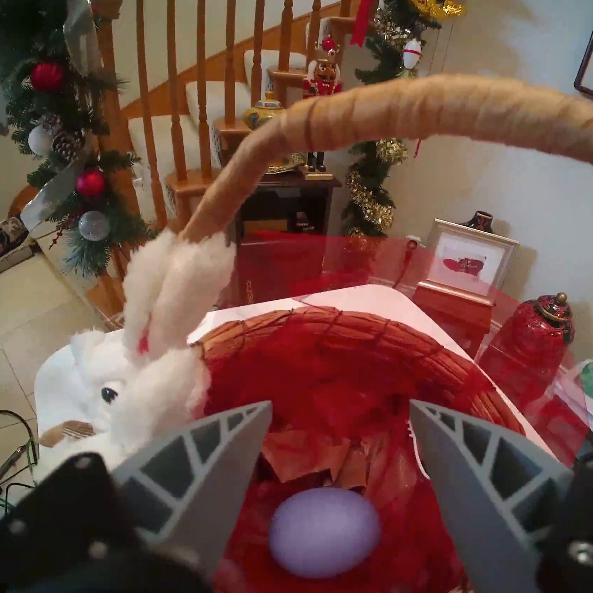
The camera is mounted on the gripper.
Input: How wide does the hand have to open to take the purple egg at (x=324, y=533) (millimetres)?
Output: 51 millimetres
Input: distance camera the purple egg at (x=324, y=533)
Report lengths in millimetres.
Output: 143 millimetres
